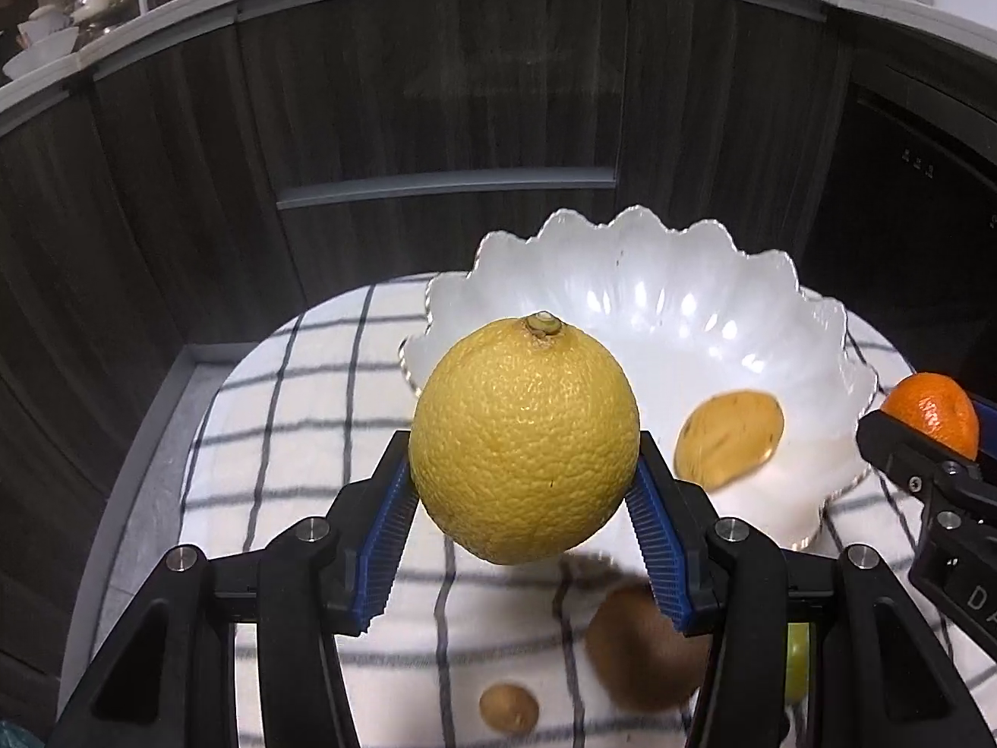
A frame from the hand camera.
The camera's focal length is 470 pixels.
Operator: If the photo were rotated 90 degrees counterclockwise, would the yellow lemon appear above or below the yellow-brown oval fruit at (730, 437)?
Robot: below
Operator: Which statement about distance from the camera is true: the yellow lemon is nearer or the kiwi is nearer?
Robot: the yellow lemon is nearer
Operator: If the photo is rotated 180 degrees, on which side of the yellow lemon does the yellow-brown oval fruit at (730, 437) appear, right or left?
Robot: left
Operator: To find the white scalloped bowl at (709, 292) in a copy of this photo flipped top-to-bottom, should you look on the left or right?
Robot: right
